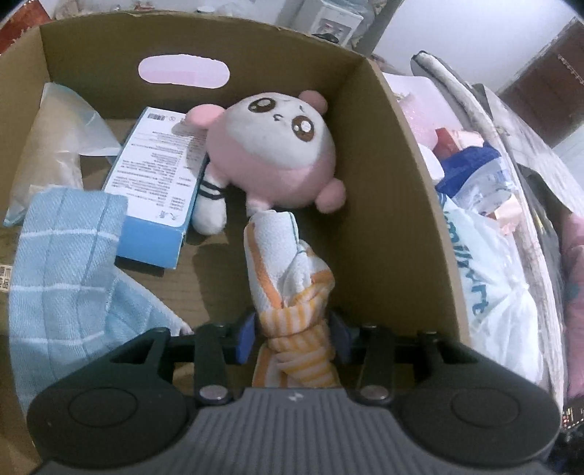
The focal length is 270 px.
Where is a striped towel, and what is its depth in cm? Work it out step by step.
Position in the image: (291, 282)
Endpoints: (253, 301), (328, 296)
Size in the image = sqrt((328 - 253)^2 + (301 - 296)^2) = 75 px
Real size ≈ 3.6 cm
Depth = focal length * real size / size in the image = 270 * 3.6 / 75 = 13.0 cm
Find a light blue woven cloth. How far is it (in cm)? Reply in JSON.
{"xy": [73, 307], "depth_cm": 10.0}
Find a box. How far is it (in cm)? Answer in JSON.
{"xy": [386, 246], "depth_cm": 14.1}
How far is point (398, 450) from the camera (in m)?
0.04
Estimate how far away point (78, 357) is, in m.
0.10
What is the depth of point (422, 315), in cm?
11.2
